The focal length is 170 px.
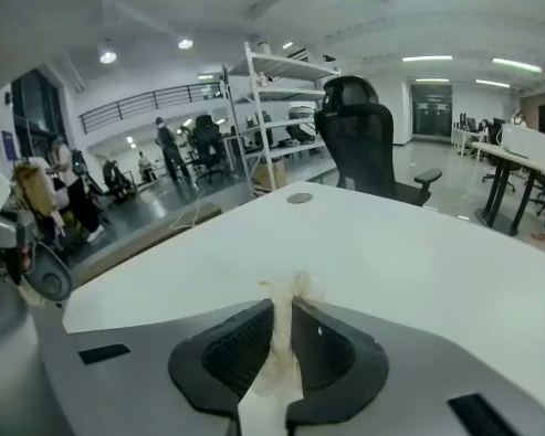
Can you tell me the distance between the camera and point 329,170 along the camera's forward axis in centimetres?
289.1

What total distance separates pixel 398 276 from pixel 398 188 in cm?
92.7

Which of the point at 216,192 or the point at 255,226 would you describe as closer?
the point at 255,226

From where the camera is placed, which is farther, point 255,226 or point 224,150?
point 224,150

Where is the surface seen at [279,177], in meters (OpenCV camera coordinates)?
(0.083, -0.523, 2.098)

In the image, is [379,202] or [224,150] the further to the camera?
[224,150]

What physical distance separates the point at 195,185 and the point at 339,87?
3.053 metres

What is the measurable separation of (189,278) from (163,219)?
89.44 inches

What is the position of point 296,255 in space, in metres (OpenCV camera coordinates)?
(0.030, 0.047, 0.203)

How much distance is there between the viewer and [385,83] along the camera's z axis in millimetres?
3795

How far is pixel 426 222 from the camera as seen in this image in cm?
19.3

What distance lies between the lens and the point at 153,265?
23.8cm

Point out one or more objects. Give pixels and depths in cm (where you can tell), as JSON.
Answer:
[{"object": "crumpled cream tissue", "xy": [293, 293]}, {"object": "black office chair", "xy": [363, 138], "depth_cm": 61.4}, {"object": "table", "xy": [418, 270], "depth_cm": 13.5}]

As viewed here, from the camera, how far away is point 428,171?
27.26 inches

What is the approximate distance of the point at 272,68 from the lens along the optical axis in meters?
1.867

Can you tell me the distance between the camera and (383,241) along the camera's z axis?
0.616ft

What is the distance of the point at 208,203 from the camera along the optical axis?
7.256 ft

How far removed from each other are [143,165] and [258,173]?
383.8 centimetres
